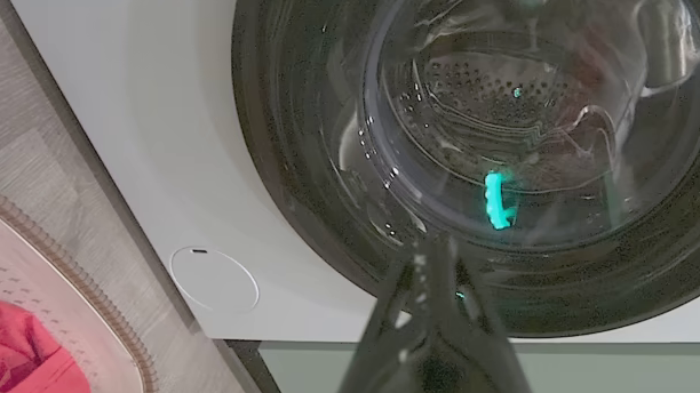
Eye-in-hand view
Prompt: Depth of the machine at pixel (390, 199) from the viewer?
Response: 21.0 in.

